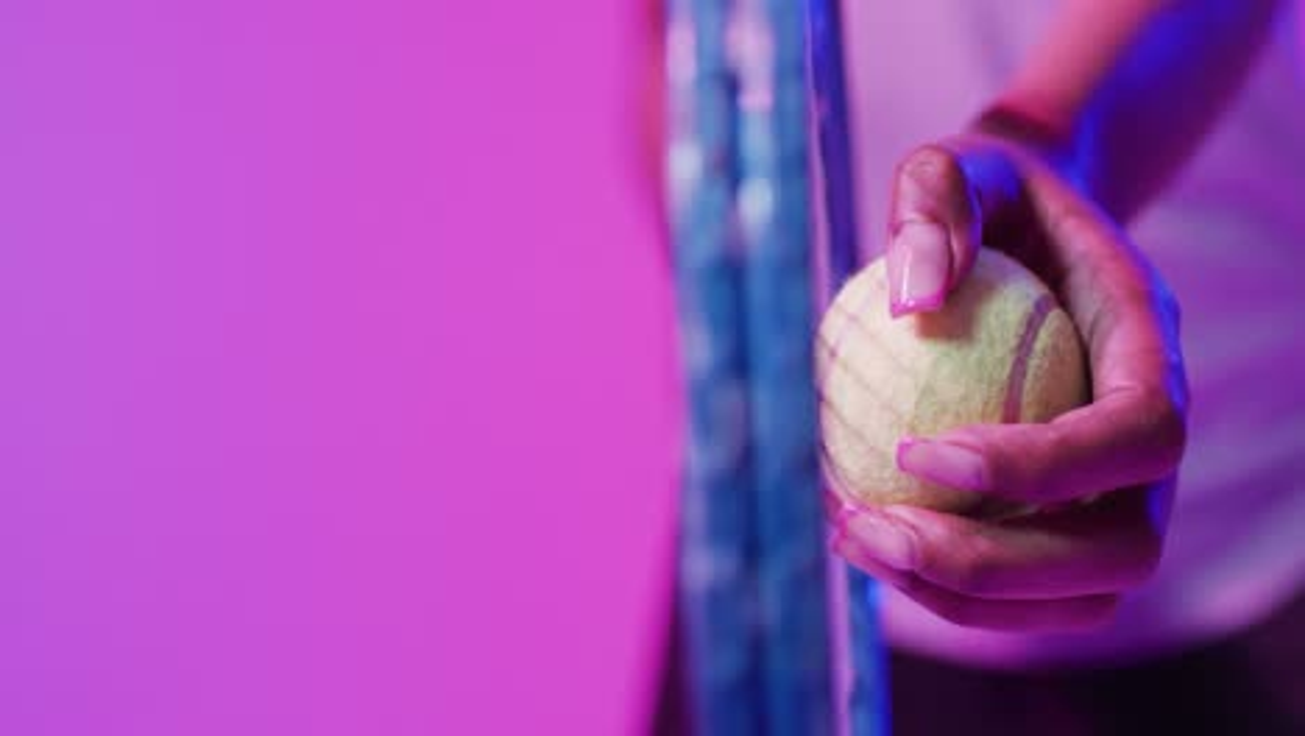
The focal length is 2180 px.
What depth would a depth sensor at the camera report for the tennis ball at (x=938, y=374)? Use centimeters. Number only.
52.3
Estimate the real-world distance between the tennis ball at (x=938, y=374) and the spot at pixel (x=927, y=358). Use centimeters. Number only.
0.5
From this vantage point, how far off is the spot at pixel (x=927, y=358)? Use centimeters. Number only.
52.2
Tell me the distance between the camera and the spot at pixel (x=1033, y=522). Use centimeters. Number only.
55.1
Give the depth of the spot at pixel (x=712, y=140) relative to the camera. Use centimeters. Number only.
41.6
In this picture, how far from the camera is the spot at pixel (x=690, y=104)? Use centimeters. Number only.
42.1
